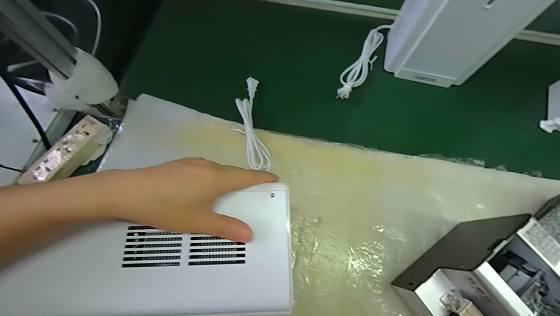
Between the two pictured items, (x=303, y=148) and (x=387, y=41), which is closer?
(x=303, y=148)

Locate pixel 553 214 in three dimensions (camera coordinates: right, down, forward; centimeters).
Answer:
(48.6, 10.0, 43.3)

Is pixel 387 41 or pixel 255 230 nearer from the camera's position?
pixel 255 230

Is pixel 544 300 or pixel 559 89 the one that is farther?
pixel 559 89

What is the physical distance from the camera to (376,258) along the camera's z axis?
0.43 m

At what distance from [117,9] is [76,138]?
0.36 metres

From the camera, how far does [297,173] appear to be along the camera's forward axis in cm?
48.7

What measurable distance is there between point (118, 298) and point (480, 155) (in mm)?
930

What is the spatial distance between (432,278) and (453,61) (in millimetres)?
448

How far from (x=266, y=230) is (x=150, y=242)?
124 millimetres

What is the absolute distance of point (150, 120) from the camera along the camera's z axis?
20.21 inches

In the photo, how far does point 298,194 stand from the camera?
473 millimetres

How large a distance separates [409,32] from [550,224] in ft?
1.43

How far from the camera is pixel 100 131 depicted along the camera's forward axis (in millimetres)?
487

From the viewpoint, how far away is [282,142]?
50.2cm

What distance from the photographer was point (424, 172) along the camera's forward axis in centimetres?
49.4

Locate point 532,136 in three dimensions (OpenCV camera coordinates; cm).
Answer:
(68.8, -5.9, 66.3)

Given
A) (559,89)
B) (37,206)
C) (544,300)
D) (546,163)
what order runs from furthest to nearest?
(546,163), (559,89), (544,300), (37,206)

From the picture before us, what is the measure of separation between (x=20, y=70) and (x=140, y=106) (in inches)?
15.40

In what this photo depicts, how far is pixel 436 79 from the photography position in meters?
0.58

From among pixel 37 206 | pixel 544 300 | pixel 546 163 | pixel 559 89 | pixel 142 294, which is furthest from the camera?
pixel 546 163

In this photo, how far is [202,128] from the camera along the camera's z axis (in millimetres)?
528

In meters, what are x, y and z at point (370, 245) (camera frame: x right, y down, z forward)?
(0.164, 0.158, 0.439)
